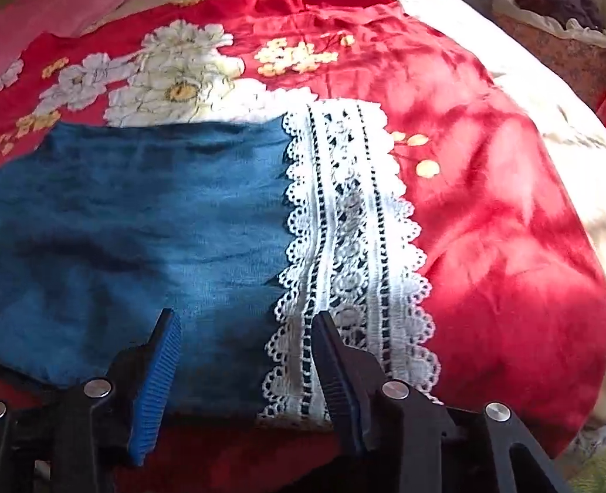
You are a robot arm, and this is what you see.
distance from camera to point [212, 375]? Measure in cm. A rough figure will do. About 16 centimetres
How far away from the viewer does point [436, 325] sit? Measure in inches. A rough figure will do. About 6 inches
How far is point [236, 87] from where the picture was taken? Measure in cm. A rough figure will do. About 33 centimetres
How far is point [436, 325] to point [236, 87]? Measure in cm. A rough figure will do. About 29 centimetres
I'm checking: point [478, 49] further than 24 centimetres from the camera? Yes
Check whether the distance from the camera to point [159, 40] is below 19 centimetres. No
